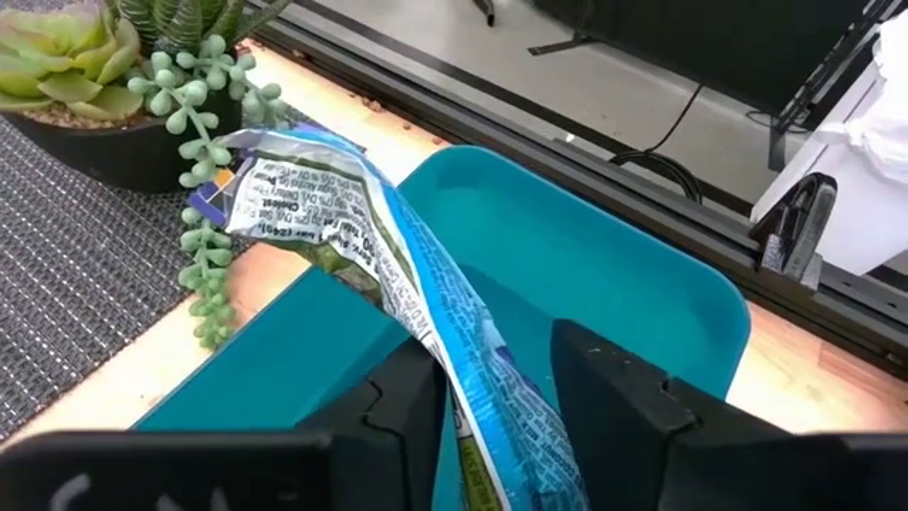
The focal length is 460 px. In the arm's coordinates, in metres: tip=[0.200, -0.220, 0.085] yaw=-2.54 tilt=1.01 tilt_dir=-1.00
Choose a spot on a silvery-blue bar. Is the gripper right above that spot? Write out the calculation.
Silvery-blue bar: pixel (383, 270)
Where the gripper would land: (472, 443)
Offset right in the picture ≈ -0.026 m
Offset up in the picture ≈ 0.002 m
Picture right, in the arm's axes = (cos(yaw), sin(yaw)) = (cos(-2.54), sin(-2.54)) = (-0.824, -0.566)
Picture up, in the arm's axes = (-sin(yaw), cos(yaw)) = (0.566, -0.824)
Move = offset right · picture right + offset up · picture up = -0.026 · (-0.824, -0.566) + 0.002 · (0.566, -0.824) = (0.023, 0.013) m
Target = tip + move = (0.200, -0.220) + (0.023, 0.013) = (0.223, -0.207) m
Distance to move = √(0.023² + 0.013²) = 0.026 m
Lined up (within 0.02 m)? 0.026 ≥ 0.02, so no
